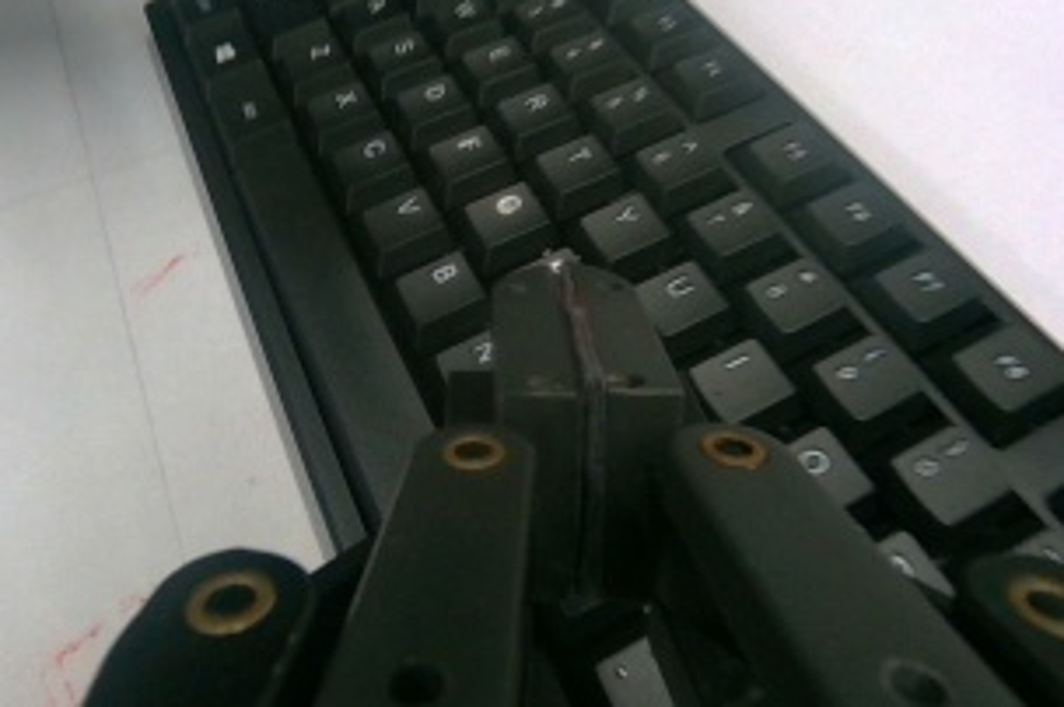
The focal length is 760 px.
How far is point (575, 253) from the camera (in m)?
0.154
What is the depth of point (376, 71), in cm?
18.2
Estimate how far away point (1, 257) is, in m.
0.180
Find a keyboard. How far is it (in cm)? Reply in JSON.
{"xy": [470, 110], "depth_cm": 17.2}
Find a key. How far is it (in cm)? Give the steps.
Pixel: (687, 313)
Opposite edges: (665, 273), (706, 343)
Apparent span = sqrt((706 - 665)^2 + (343 - 273)^2) = 81 px
Physical span: about 1.5 cm
Distance = focal length * physical span / apparent span = 760 * 1.5 / 81 = 14.1 cm
